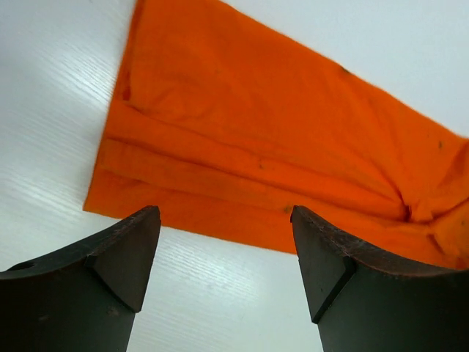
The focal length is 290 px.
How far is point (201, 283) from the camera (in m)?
0.30
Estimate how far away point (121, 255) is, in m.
0.10
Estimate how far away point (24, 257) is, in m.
0.24
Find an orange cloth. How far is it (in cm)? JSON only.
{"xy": [235, 126], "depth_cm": 27.7}
